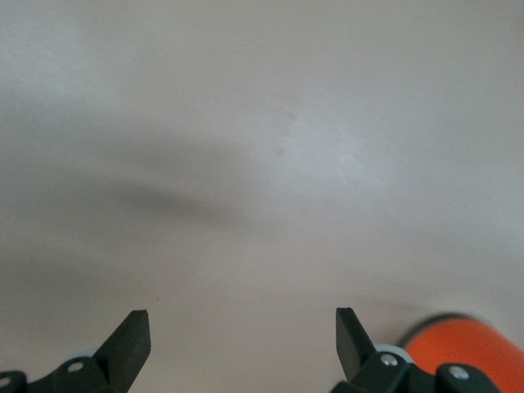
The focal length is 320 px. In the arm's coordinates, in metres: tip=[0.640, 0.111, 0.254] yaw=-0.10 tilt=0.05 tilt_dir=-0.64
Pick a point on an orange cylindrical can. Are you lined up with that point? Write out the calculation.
Orange cylindrical can: pixel (446, 339)
Where the gripper would land: (245, 215)
Error right in the image: about 0.260 m
Error up in the image: about -0.164 m
Image right, in the arm's axes = (cos(yaw), sin(yaw)) = (cos(-0.10), sin(-0.10)) = (0.995, -0.100)
Image up, in the arm's axes = (-sin(yaw), cos(yaw)) = (0.100, 0.995)
Move = error right * image right + error up * image up = 0.260 * (0.995, -0.100) + (-0.164) * (0.100, 0.995) = (0.242, -0.189) m
Goal = tip + move = (0.640, 0.111) + (0.242, -0.189) = (0.882, -0.078) m
Distance to move = sqrt(0.242^2 + (-0.189)^2) = 0.307 m
Lined up (within 0.02 m)? 0.307 >= 0.02, so no
